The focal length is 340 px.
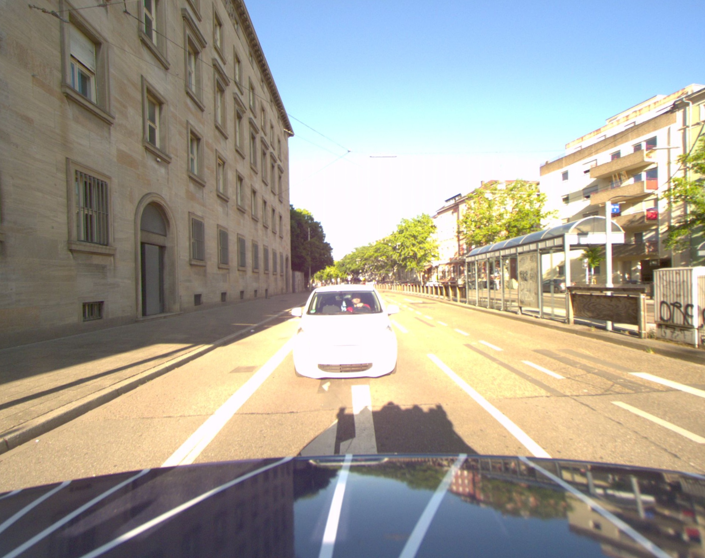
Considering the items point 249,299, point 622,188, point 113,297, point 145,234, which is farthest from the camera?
point 622,188

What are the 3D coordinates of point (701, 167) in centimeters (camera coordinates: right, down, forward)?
(2195, -700, 2166)

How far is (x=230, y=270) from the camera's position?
2051 centimetres

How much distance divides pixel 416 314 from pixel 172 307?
1070 centimetres

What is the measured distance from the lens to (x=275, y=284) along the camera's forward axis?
32523 millimetres

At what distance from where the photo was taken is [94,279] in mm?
9703

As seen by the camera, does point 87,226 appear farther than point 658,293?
Yes

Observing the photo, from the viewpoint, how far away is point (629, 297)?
7311 mm

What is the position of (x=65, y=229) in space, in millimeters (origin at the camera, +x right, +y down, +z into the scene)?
(-7513, -1290, 8755)

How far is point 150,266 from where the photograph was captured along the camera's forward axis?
12.8m

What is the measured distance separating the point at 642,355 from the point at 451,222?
202 ft

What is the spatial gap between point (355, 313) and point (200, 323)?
8.39 metres

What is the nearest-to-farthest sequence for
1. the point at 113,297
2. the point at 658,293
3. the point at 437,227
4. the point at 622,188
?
1. the point at 658,293
2. the point at 113,297
3. the point at 622,188
4. the point at 437,227

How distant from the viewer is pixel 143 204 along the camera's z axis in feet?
39.7

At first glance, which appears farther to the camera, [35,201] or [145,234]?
[145,234]

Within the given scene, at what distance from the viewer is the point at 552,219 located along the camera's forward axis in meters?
39.5

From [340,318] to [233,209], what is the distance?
57.6 ft

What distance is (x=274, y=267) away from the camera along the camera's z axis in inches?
1272

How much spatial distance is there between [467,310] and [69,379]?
1489cm

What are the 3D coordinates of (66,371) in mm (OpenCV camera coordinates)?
(-5276, 1698, 6112)

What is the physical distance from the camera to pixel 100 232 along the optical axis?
10.1 meters

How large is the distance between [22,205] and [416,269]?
6498cm

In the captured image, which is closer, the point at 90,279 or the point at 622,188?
the point at 90,279
